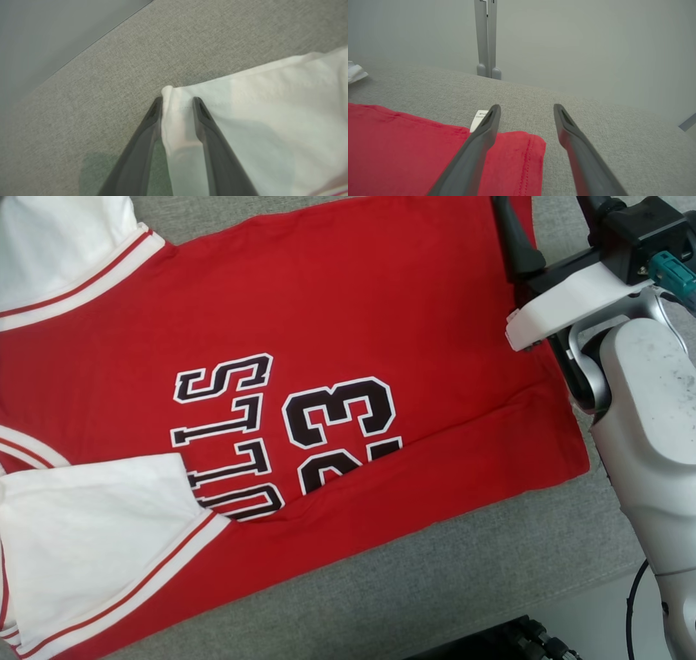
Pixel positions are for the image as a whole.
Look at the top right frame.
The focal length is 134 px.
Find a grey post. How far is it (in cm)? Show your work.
Position in the image: (484, 38)
Endpoints: (476, 40), (496, 39)
Size in the image = sqrt((496 - 476)^2 + (40 - 39)^2) = 20 px
True size ≈ 7.9 cm
Depth = focal length * true size / size in the image = 134 * 7.9 / 20 = 52.9 cm
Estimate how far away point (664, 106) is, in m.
0.536
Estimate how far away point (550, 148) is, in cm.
16.3
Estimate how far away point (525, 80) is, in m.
0.581
